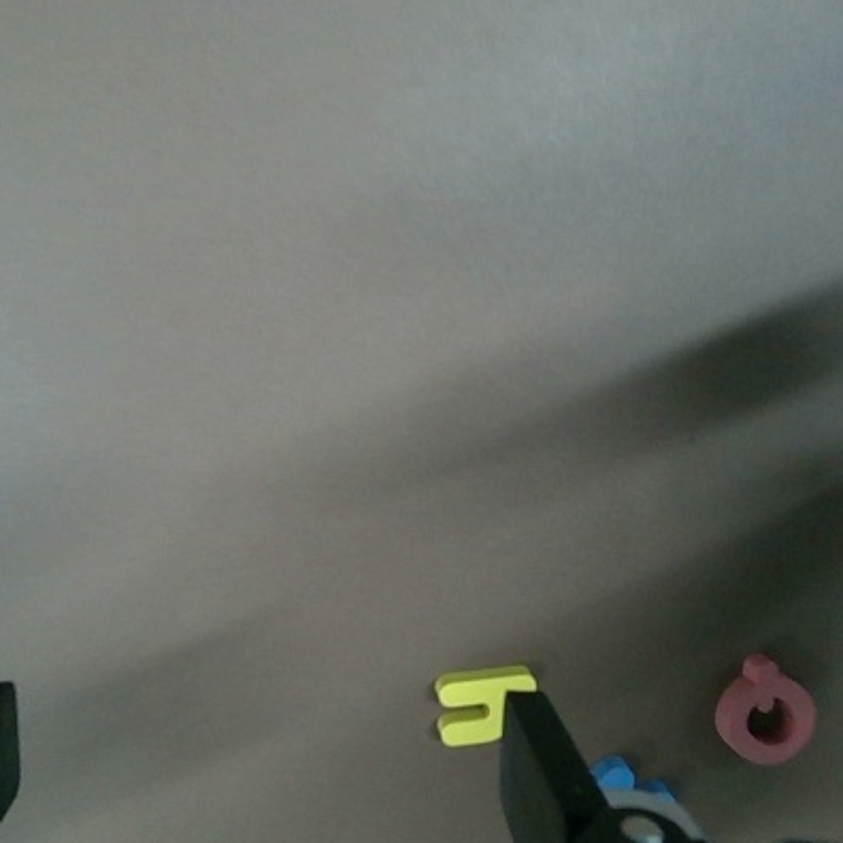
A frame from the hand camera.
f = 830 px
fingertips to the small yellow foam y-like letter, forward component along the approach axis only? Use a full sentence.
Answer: The fingertips would draw level with the small yellow foam y-like letter after a forward move of 0.115 m.
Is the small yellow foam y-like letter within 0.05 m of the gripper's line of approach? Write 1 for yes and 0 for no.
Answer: 0
